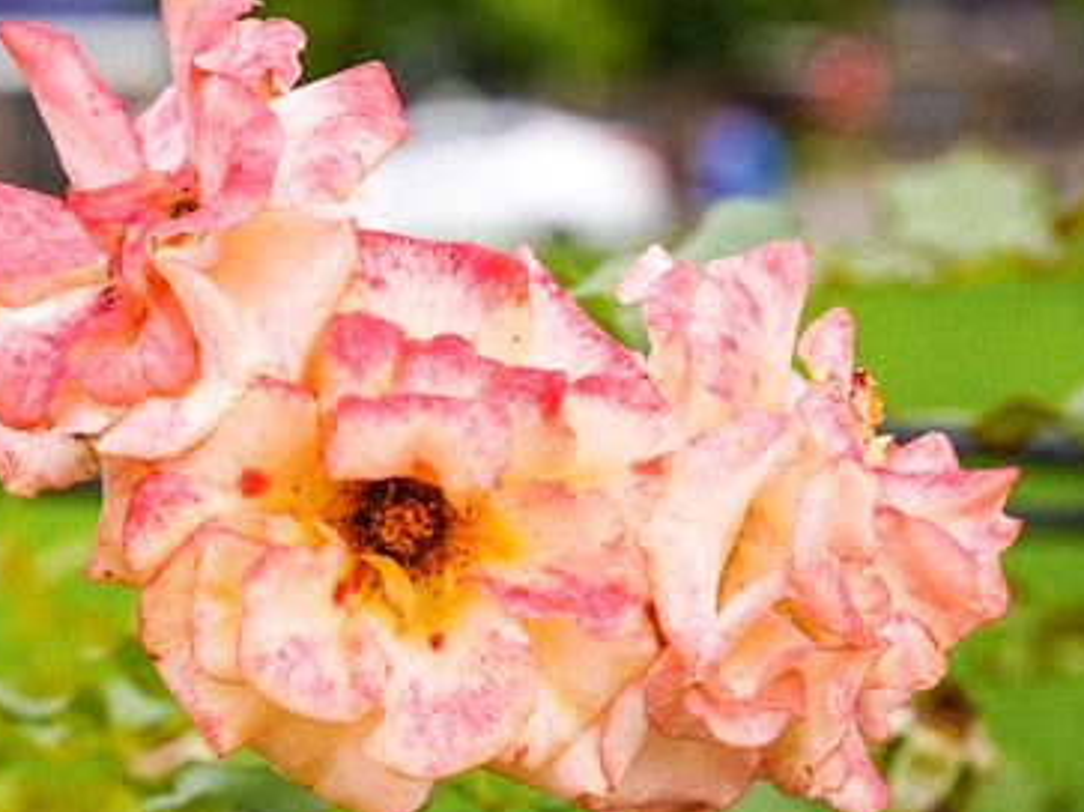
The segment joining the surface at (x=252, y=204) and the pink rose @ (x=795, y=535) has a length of 0.094 meters.
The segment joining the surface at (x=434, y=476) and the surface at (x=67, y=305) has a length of 0.060 meters.
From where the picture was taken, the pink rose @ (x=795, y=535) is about 0.423 meters away.
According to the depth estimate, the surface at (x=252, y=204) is 0.423 meters from the camera.
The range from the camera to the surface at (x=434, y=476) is 0.423 meters.
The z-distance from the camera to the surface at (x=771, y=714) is 0.423 meters.
